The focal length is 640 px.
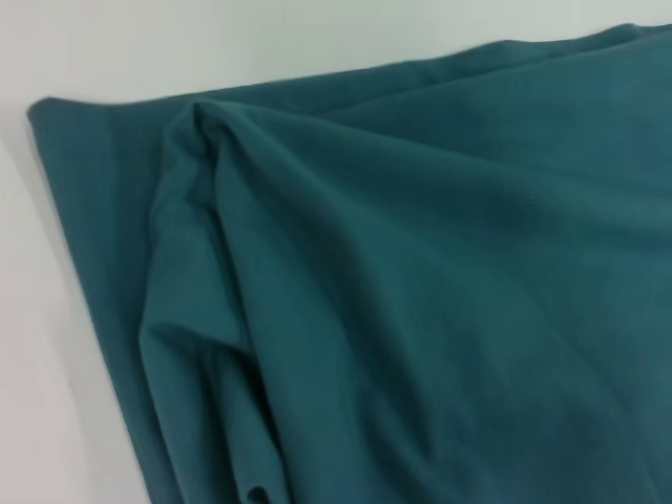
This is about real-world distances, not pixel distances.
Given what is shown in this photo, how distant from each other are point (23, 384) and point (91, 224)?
0.059 metres

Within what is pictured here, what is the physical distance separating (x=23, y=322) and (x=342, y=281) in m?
0.106

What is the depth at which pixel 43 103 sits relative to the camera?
237 mm

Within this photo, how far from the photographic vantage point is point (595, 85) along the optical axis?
1.087 feet

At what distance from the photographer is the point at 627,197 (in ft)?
0.955

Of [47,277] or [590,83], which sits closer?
[47,277]

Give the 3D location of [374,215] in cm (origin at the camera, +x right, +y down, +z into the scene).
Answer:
(1.7, -1.5, 23.8)

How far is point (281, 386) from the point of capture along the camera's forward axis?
0.673 feet

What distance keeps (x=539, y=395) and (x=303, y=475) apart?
9.5cm

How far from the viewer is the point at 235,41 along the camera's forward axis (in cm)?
28.8

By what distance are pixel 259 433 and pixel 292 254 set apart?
61 millimetres

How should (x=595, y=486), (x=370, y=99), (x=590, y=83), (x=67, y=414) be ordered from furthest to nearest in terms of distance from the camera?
(x=590, y=83), (x=370, y=99), (x=595, y=486), (x=67, y=414)

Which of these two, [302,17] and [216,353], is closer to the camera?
[216,353]

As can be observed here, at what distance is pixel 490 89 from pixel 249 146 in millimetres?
139

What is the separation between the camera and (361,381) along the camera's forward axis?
0.215 meters

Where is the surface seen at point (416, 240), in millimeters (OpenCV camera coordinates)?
(33, -6, 244)

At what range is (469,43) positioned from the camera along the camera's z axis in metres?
0.334

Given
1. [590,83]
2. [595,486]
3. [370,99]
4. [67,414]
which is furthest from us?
[590,83]

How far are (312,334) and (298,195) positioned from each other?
4.9 cm

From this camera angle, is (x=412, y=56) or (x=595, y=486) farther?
(x=412, y=56)

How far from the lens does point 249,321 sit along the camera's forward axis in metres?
0.212

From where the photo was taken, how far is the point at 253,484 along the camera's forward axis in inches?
7.65

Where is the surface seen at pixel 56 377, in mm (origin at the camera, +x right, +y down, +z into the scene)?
(-88, 39, 207)
